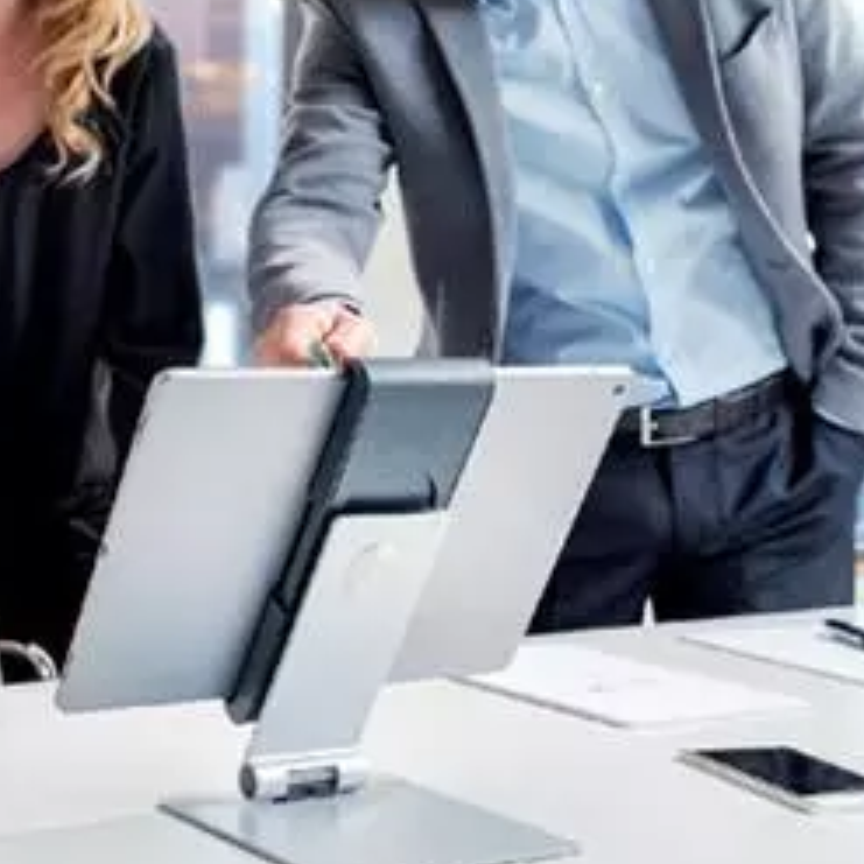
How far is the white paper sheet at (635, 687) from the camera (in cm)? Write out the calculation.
Endpoints: (469, 678), (803, 705)
Actual size ≈ 22.2 cm
Size in pixels = sqrt((803 - 469)^2 + (705 - 678)^2) = 335 px
Focal length ≈ 2100 px
Distance from the camera = focal length * actual size / size in pixels = 2100 * 22.2 / 335 = 139.2 cm
